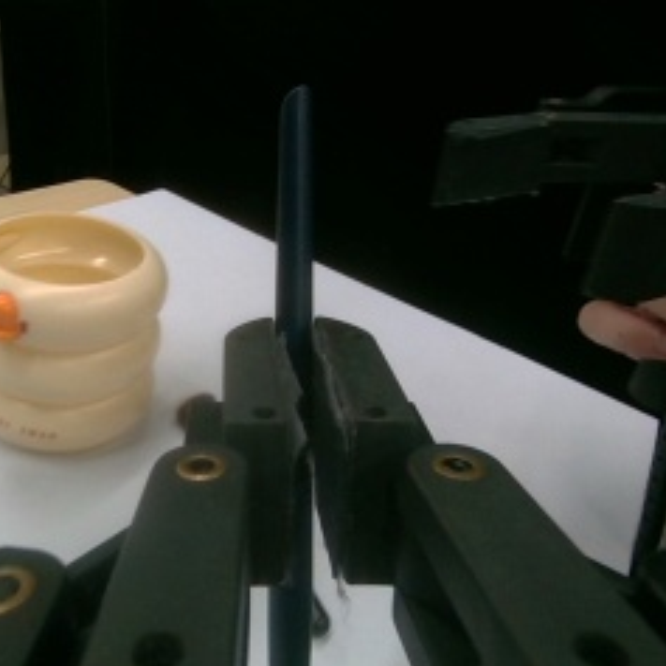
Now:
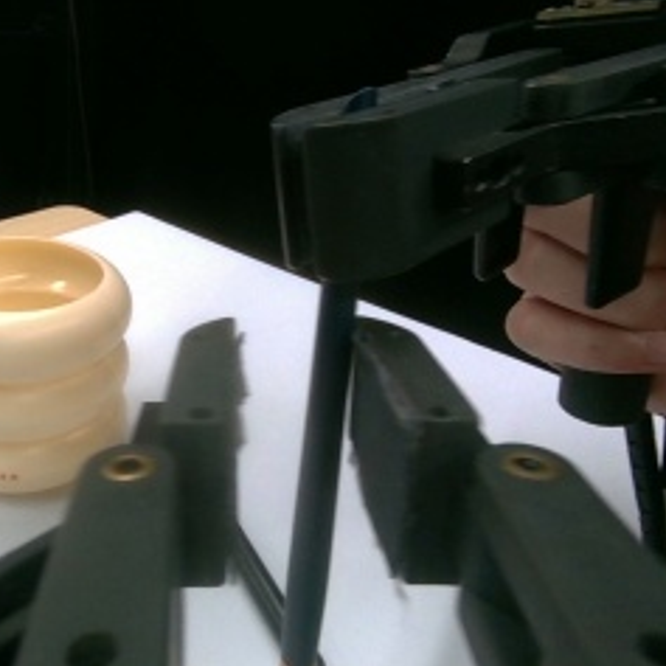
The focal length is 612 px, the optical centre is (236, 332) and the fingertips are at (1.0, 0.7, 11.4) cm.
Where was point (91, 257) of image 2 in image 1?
[131, 236]
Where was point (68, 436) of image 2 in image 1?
[103, 402]
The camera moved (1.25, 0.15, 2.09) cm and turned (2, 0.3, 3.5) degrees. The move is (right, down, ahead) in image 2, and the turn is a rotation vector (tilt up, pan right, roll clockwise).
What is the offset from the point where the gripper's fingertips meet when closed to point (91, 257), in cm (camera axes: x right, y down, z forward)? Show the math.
Same point in image 1: (131, 236)
Lens distortion: small
With the camera's turn undone = (131, 236) rotated by (-2, -0.3, -3.5) degrees = (123, 264)
Parallax in x = 123 - 91 = 32 px
Pixels from centre = 123 - 236 = -113 px
Depth = (focal length × move right - pixels from centre × move ahead) / parallax = (612 × 1.25 - (-113) × 2.09) / 32 = (765 - (-236.17)) / 32 = 1001.17 / 32 = 31.3 cm
Right of the camera = (x - centre x) × depth / focal length = (91 - 236) × 31.3 / 612 = -7.4 cm
Down from the camera = (y - centre y) × depth / focal length = (257 - 332) × 31.3 / 612 = -3.8 cm
Offset = (right, down, depth) - fingertips = (-7.4, -3.8, 31.3) - (1.0, 0.7, 11.4) = (-8.4, -4.5, 19.9) cm
Is that point where the fingertips would close? no
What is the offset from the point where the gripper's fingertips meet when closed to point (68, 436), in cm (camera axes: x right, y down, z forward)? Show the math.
Same point in image 1: (103, 402)
Lens distortion: small
With the camera's turn undone = (103, 402) rotated by (-2, -0.3, -3.5) degrees = (104, 432)
Parallax in x = 104 - 68 = 36 px
Pixels from centre = 104 - 236 = -132 px
Depth = (focal length × move right - pixels from centre × move ahead) / parallax = (612 × 1.25 - (-132) × 2.09) / 36 = (765 - (-275.88)) / 36 = 1040.88 / 36 = 28.9 cm
Right of the camera = (x - centre x) × depth / focal length = (68 - 236) × 28.9 / 612 = -7.9 cm
Down from the camera = (y - centre y) × depth / focal length = (436 - 332) × 28.9 / 612 = 4.9 cm
Offset = (right, down, depth) - fingertips = (-7.9, 4.9, 28.9) - (1.0, 0.7, 11.4) = (-8.9, 4.2, 17.5) cm
Is that point where the fingertips would close? no
